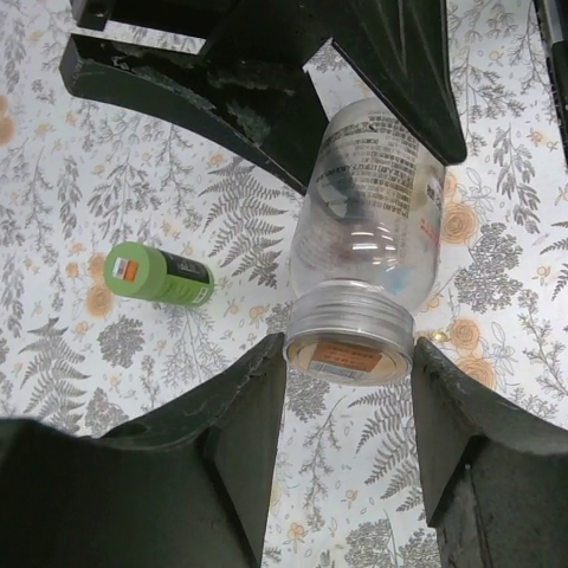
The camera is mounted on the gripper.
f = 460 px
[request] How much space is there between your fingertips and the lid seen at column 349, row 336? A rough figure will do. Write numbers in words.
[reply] twenty-five millimetres
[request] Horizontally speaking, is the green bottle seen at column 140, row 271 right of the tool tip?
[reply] no
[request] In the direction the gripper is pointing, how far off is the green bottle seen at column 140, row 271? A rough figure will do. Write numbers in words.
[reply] one hundred eighty-nine millimetres
